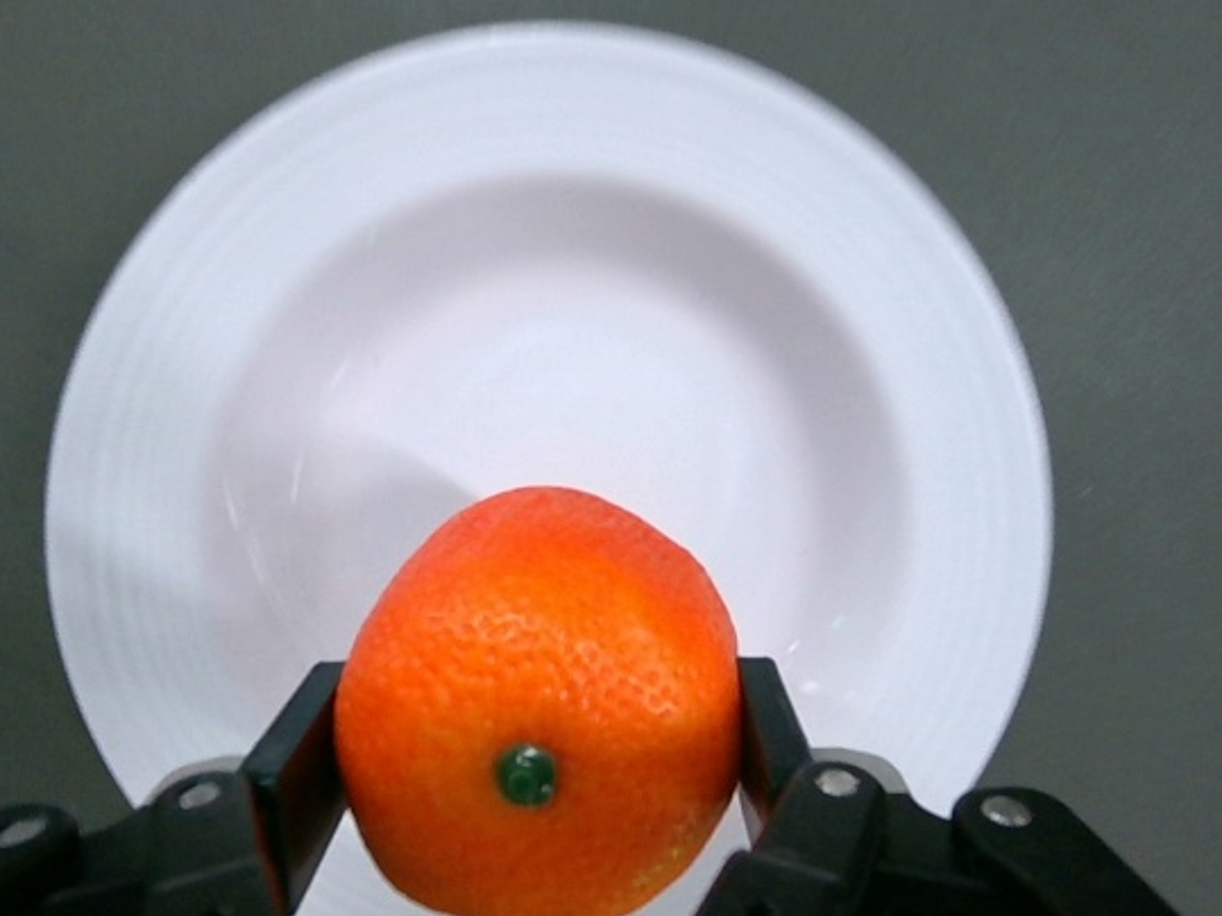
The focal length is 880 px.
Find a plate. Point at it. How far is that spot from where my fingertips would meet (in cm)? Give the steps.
Where the fingertips would meet: pixel (547, 736), depth ≈ 16.4 cm
Plate: pixel (588, 257), depth ≈ 20.8 cm
Ahead = object depth − fingertip depth = 20.8 − 16.4 = 4.4 cm
Right of the fingertips ≈ 0.7 cm
Down from the fingertips ≈ -9.7 cm
Distance = √(ahead² + right² + down²) = √(4.4² + 0.7² + (-9.7)²) = 10.7 cm
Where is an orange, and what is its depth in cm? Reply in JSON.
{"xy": [538, 728], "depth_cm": 12.4}
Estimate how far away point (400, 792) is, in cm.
12.6
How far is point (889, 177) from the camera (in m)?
0.20
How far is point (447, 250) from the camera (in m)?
0.20
